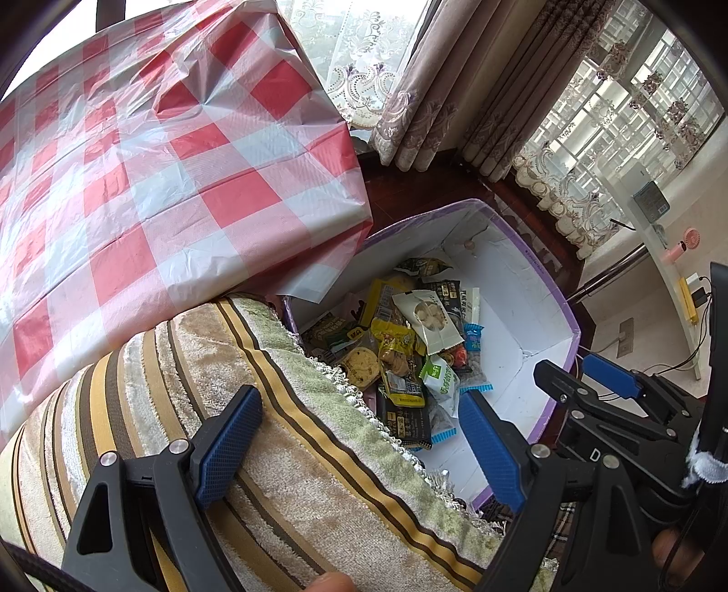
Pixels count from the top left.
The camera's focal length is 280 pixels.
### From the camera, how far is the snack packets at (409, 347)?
0.295 meters

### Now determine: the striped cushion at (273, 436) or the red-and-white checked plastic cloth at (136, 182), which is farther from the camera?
The red-and-white checked plastic cloth

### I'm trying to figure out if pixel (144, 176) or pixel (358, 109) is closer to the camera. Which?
Pixel (144, 176)

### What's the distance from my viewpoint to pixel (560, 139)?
0.996 meters

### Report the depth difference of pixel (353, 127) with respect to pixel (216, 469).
0.980 meters

